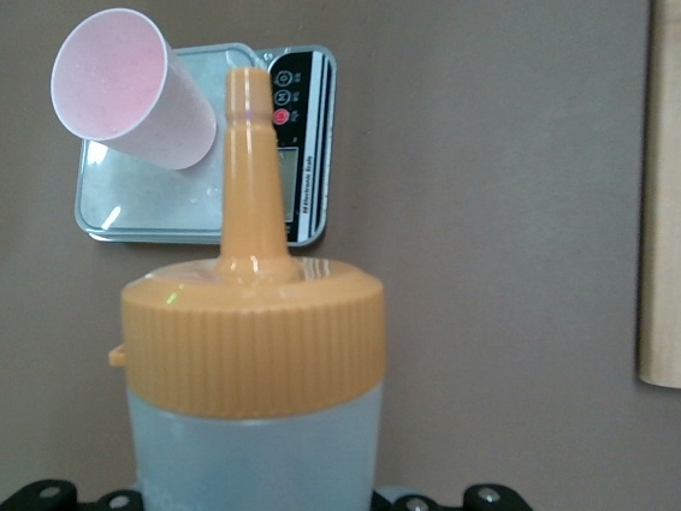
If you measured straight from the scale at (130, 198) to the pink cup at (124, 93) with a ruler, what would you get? Approximately 3.1 inches.
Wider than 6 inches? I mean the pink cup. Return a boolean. False
